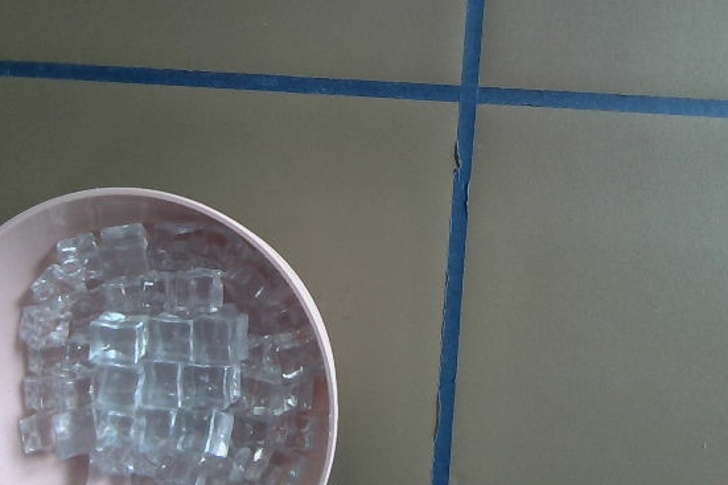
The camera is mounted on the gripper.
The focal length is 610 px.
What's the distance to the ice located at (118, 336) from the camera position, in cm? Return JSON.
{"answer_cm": 31.9}

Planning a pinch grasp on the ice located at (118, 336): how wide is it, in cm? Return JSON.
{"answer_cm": 2.9}

